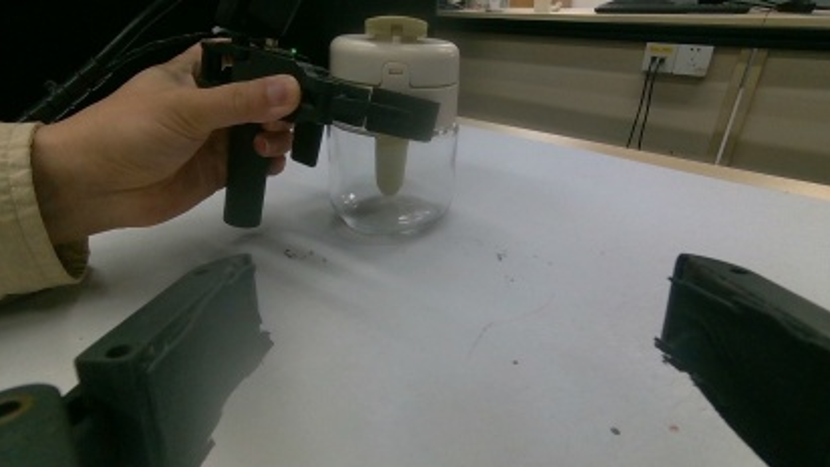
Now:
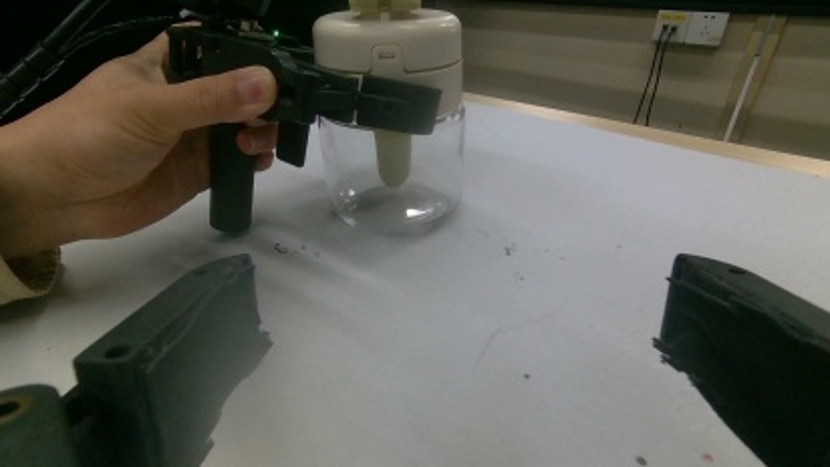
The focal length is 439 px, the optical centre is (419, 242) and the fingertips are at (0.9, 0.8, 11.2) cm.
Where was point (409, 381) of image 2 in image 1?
[407, 368]
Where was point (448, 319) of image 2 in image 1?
[442, 313]
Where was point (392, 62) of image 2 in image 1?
[400, 78]
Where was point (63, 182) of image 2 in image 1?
[109, 171]
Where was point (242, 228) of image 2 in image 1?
[253, 225]
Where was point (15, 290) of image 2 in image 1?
[56, 274]
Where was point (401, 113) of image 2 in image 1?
[405, 121]
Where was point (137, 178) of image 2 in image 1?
[171, 170]
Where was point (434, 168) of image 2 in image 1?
[425, 181]
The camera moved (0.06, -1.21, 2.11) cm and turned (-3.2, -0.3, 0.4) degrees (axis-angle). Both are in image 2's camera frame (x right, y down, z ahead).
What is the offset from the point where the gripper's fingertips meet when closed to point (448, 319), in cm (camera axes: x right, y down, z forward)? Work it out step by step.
In image 1: (442, 313)
Lens distortion: small
Corrected for the turn = (442, 313) rotated by (3.2, 0.3, -0.4) degrees = (445, 288)
Disparity in y = 288 - 319 = -31 px
Pixels from centre = 288 - 242 = 46 px
Depth = (focal length * move down - pixels from centre * move ahead) / disparity = (439 * (-1.21) - 46 * 2.11) / (-31) = (-531.19 - 97.06) / (-31) = -628.25 / (-31) = 20.3 cm
Right of the camera = (x - centre x) * depth / focal length = (448 - 419) * 20.3 / 439 = 1.3 cm
Down from the camera = (y - centre y) * depth / focal length = (319 - 242) * 20.3 / 439 = 3.6 cm
Offset = (right, down, depth) - fingertips = (1.3, 3.6, 20.3) - (0.9, 0.8, 11.2) = (0.4, 2.8, 9.1) cm
Between the fingers? no
